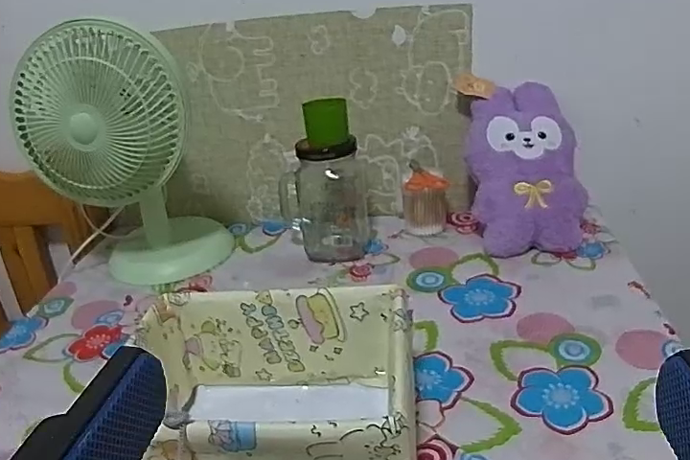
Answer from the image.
**Question:** Is the 6.1 centimetres finger gap too small to fit the purple plush toy?
A) No B) Yes
**Answer:** B

**Question:** Versus the purple plush toy, is the green lid further right or further left in the image?
A) right B) left
**Answer:** B

**Question:** Assuming the green lid stays put, should the purple plush toy be carried down or up in the picture to reach it?
A) down B) up
**Answer:** B

